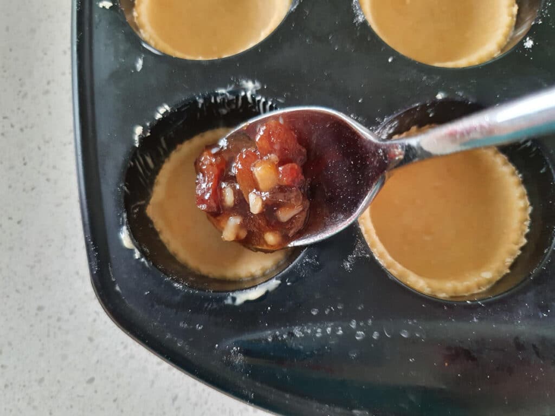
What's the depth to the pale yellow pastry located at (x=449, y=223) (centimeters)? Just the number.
22.9
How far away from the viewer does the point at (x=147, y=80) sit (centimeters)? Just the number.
21.6
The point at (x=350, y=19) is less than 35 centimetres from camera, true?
yes
